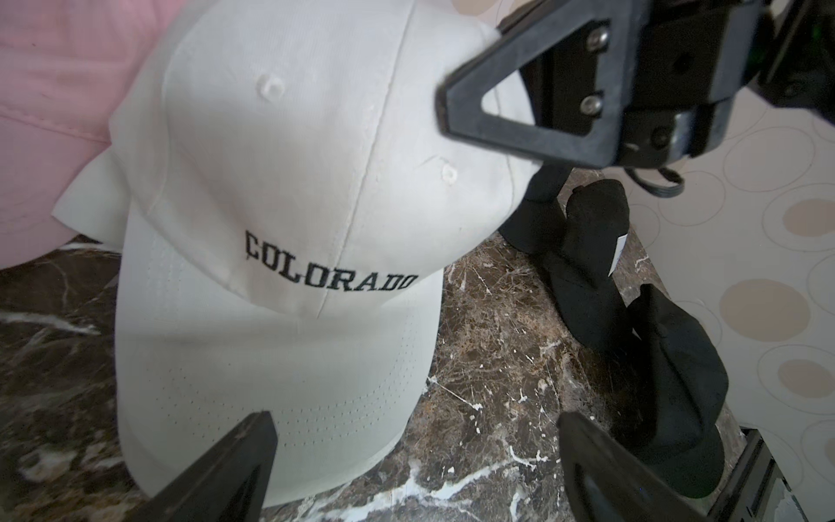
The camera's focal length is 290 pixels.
Prompt: Sweeping the gripper from the image's left edge toward its right edge, which object does it meet first, the white tag near (622, 240) or the cream-white cap lettered COLORADO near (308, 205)?
Response: the cream-white cap lettered COLORADO

Prompt: Which way, left or right in the camera's view, would the cream-white cap lettered COLORADO move if kicked on the side turned toward the white tag near (622, 240)?
Response: left

Prompt: Would a depth camera at this viewpoint give the white tag near (622, 240) a greater depth reading than the cream-white cap lettered COLORADO?
Response: yes

